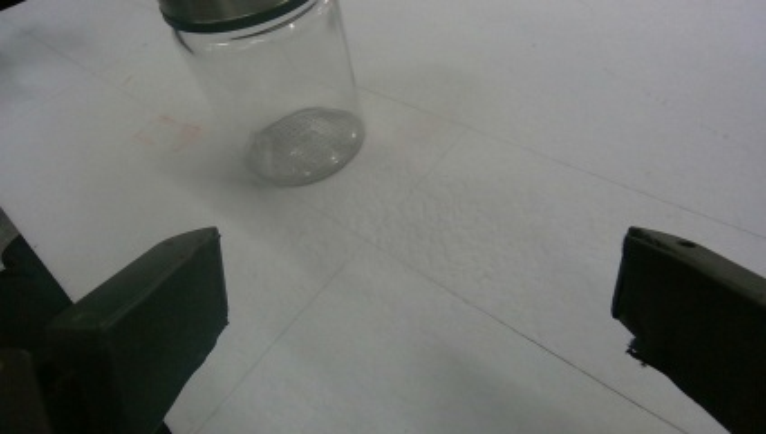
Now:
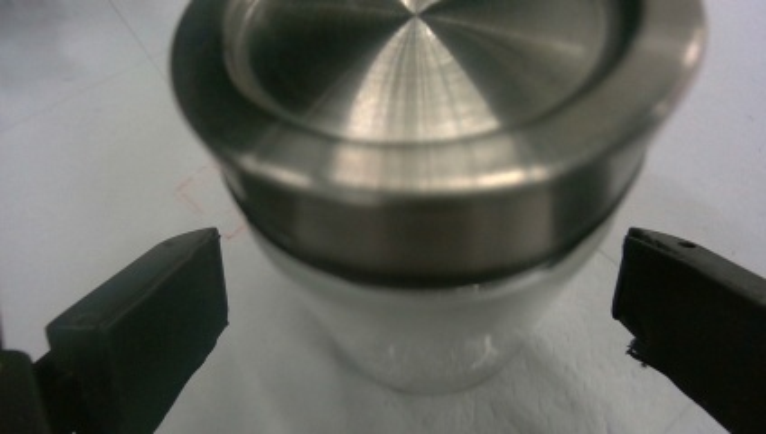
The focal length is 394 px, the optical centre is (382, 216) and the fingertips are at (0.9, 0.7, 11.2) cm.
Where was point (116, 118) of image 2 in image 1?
[77, 111]
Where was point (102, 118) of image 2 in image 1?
[65, 114]
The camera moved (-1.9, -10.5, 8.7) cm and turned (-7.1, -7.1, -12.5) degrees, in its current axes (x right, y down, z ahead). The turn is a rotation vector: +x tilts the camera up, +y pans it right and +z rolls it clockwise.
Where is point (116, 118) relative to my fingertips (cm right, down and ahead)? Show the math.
Same point in image 1: (77, 111)
Lens distortion: small
With the camera's turn undone = (77, 111) rotated by (7.1, 7.1, 12.5) degrees = (169, 10)
Shift in y = 10 - 118 = -108 px
Pixels from centre = 10 - 216 = -206 px
Depth = (focal length × move down - pixels from centre × move ahead) / shift = (394 × (-10.5) - (-206) × 8.7) / (-108) = (-4137 - (-1792.2)) / (-108) = -2344.8 / (-108) = 21.7 cm
Right of the camera ≈ -14.8 cm
Down from the camera ≈ -5.5 cm
Offset = (right, down, depth) - fingertips = (-14.8, -5.5, 21.7) - (0.9, 0.7, 11.2) = (-15.7, -6.2, 10.5) cm
Between the fingers? no
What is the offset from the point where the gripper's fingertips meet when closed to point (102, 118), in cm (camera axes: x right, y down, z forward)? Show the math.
Same point in image 1: (65, 114)
Lens distortion: small
With the camera's turn undone = (65, 114) rotated by (7.1, 7.1, 12.5) degrees = (158, 11)
Shift in y = 11 - 118 = -107 px
Pixels from centre = 11 - 216 = -205 px
Depth = (focal length × move down - pixels from centre × move ahead) / shift = (394 × (-10.5) - (-205) × 8.7) / (-107) = (-4137 - (-1783.5)) / (-107) = -2353.5 / (-107) = 22.0 cm
Right of the camera ≈ -15.8 cm
Down from the camera ≈ -5.6 cm
Offset = (right, down, depth) - fingertips = (-15.8, -5.6, 22.0) - (0.9, 0.7, 11.2) = (-16.7, -6.3, 10.8) cm
Between the fingers? no
